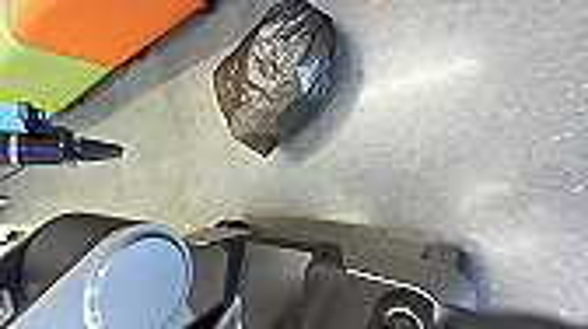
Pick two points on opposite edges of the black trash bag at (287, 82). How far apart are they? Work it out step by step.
Actual size ≈ 24.9 cm
Edges: (241, 41), (317, 109)
Apparent size = √((317 - 241)² + (109 - 41)²) = 102 px
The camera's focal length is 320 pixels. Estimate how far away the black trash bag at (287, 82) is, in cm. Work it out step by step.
Depth = focal length × actual size / apparent size = 320 × 24.9 / 102 = 78.1 cm
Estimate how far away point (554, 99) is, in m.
0.578
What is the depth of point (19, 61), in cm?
115.2
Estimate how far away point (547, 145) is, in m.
0.580
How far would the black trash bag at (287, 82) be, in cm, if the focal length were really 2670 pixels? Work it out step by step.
Depth = focal length × actual size / apparent size = 2670 × 24.9 / 102 = 651.8 cm
